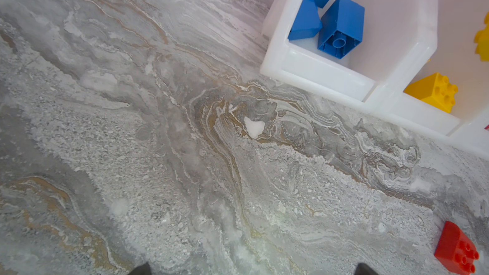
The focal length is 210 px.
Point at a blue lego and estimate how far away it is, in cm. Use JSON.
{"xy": [340, 35], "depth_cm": 21.2}
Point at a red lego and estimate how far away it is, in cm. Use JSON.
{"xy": [456, 253], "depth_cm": 24.1}
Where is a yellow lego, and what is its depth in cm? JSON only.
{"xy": [433, 90], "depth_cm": 22.6}
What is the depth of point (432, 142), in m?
0.278
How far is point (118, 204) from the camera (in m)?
0.159
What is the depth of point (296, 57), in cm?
17.3
